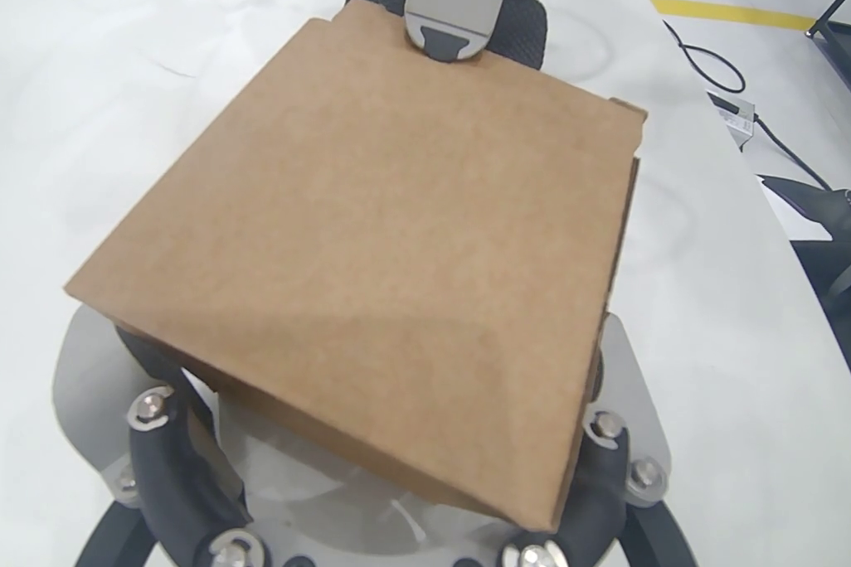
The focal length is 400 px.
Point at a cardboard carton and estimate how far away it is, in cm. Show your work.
Position in the image: (378, 250)
Edge pixels: (174, 164), (600, 328)
Apparent size = √((600 − 174)² + (328 − 164)²) = 456 px
Real size ≈ 9.9 cm
Distance = focal length × real size / apparent size = 400 × 9.9 / 456 = 8.7 cm
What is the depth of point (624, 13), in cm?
25.2
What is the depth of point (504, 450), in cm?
6.8
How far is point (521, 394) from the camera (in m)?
0.072
